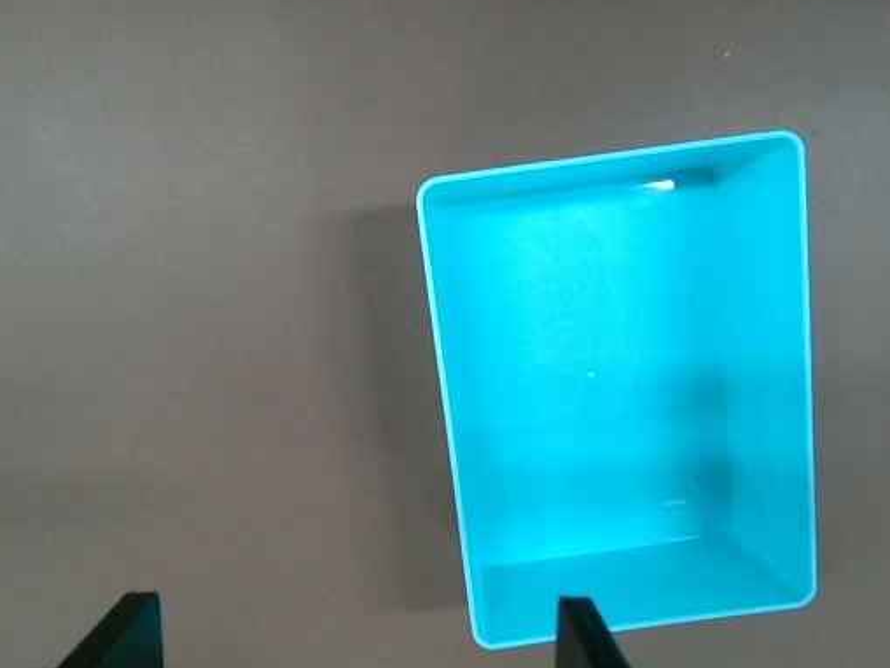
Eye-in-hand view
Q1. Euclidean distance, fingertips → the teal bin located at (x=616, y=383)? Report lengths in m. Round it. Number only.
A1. 0.41

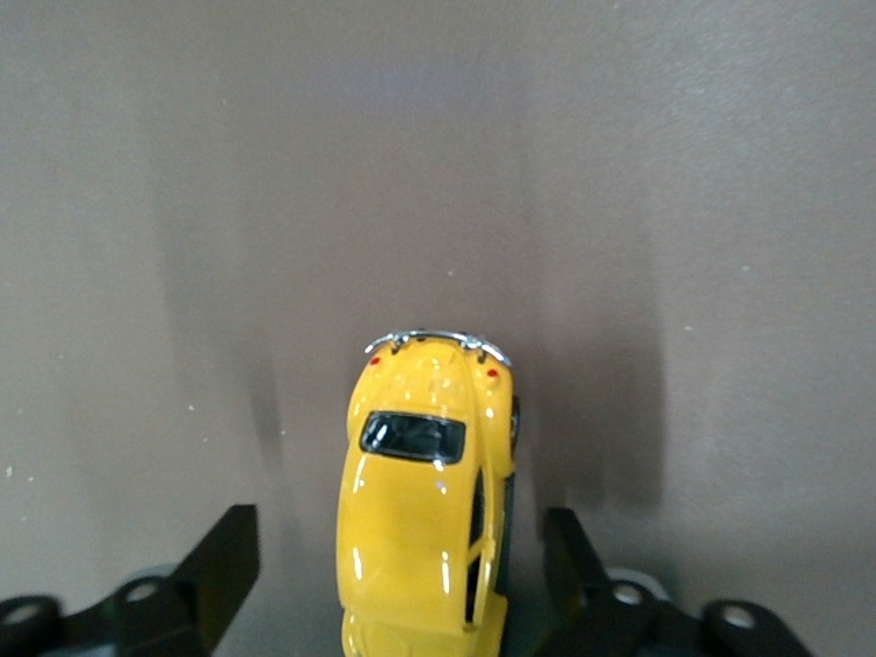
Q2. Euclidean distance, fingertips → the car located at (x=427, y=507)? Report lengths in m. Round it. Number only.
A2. 0.04

